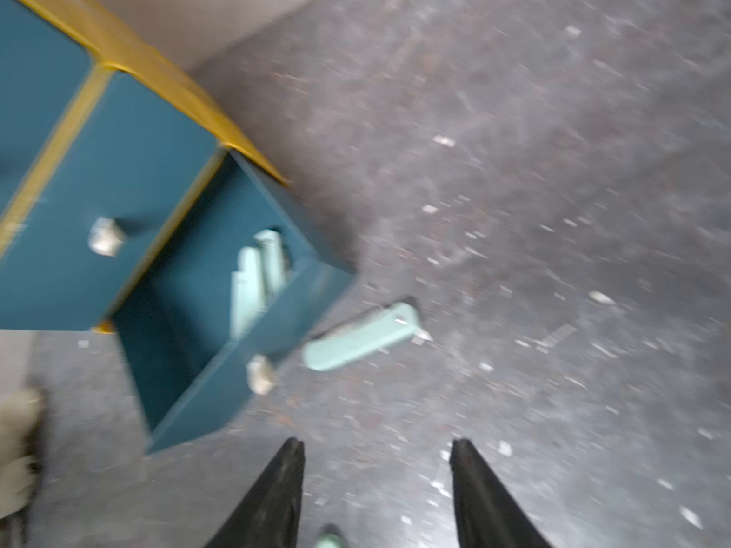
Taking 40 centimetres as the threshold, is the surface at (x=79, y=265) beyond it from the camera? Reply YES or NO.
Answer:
NO.
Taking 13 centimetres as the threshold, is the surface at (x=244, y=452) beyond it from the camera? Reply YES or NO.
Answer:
YES.
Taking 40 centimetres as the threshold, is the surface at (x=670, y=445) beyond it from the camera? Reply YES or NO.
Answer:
NO.
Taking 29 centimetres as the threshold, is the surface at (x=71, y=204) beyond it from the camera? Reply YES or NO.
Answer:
NO.
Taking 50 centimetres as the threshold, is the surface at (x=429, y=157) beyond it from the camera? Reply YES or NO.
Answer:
NO.
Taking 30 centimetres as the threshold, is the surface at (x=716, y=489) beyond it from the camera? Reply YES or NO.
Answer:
NO.
